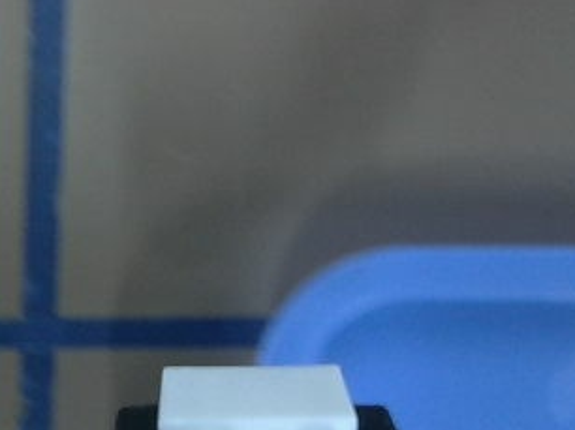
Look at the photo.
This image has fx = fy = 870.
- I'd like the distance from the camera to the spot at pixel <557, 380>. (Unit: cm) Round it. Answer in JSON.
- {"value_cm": 27}
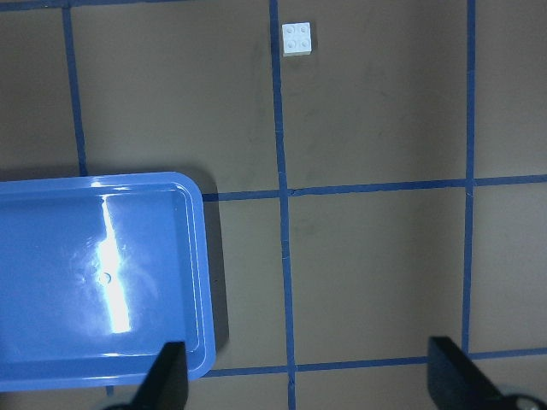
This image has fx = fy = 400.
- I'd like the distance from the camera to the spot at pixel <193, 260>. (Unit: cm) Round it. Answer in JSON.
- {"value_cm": 50}
